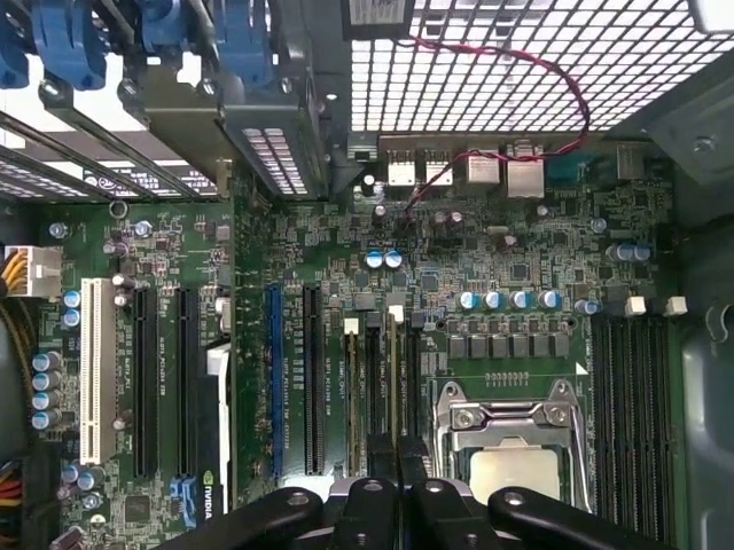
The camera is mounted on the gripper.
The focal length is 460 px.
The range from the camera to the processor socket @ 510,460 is 22cm.
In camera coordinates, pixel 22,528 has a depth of 19cm.
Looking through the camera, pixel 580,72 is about 14cm away.
